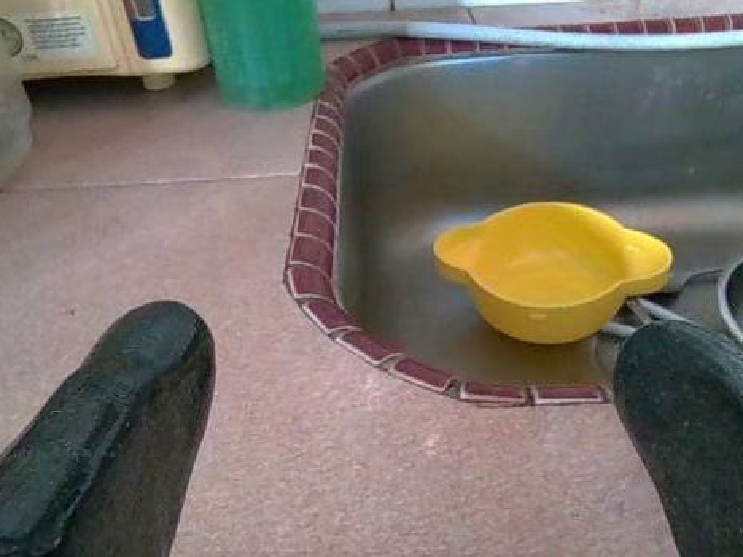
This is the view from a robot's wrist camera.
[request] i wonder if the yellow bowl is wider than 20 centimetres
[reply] No
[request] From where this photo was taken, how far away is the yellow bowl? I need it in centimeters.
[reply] 41.1 centimetres
